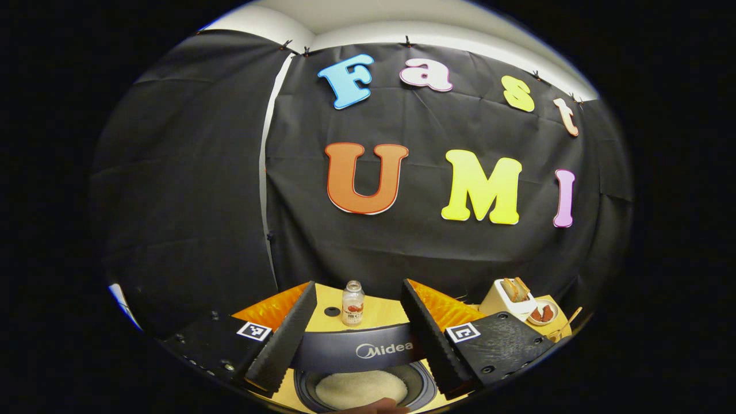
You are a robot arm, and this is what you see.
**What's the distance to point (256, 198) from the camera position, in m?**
0.669 m

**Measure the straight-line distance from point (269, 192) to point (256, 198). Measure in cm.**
6.4 cm

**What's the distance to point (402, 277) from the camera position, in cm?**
66.3 cm

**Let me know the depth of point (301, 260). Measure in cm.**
75.2 cm

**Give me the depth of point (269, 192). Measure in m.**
0.696 m

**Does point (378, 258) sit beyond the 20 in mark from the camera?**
Yes

